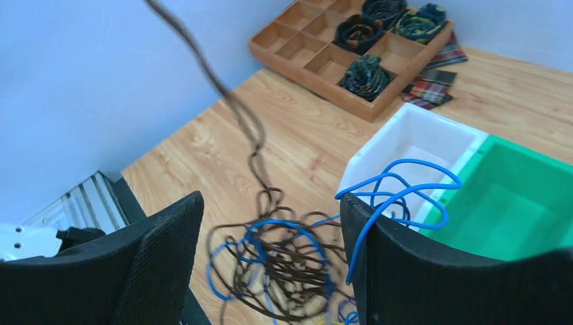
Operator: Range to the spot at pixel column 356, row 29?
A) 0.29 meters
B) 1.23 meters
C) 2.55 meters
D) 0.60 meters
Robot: D
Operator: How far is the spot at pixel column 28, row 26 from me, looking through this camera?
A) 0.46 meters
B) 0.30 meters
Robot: A
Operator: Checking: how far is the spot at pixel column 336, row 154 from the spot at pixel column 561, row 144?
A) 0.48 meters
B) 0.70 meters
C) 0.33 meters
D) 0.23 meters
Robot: C
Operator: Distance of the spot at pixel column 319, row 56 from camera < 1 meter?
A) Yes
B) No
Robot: A
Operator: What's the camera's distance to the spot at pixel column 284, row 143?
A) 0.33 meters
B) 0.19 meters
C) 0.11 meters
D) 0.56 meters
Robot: D
